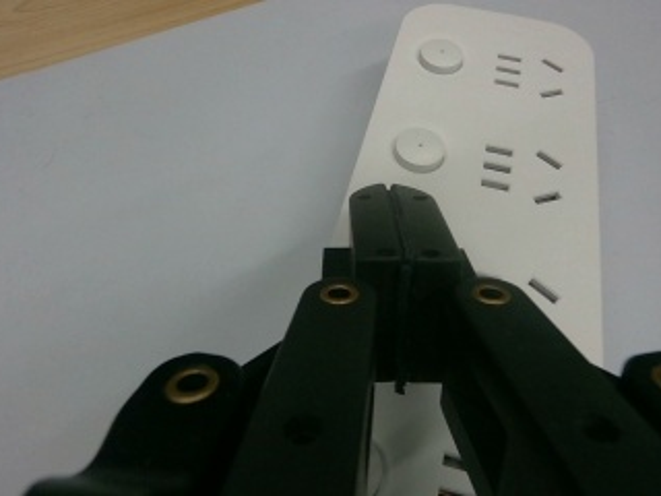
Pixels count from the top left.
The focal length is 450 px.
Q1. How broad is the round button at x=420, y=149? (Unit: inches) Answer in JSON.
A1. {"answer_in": 0.5}

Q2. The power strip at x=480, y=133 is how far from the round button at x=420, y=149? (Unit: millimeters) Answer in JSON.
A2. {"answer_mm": 21}

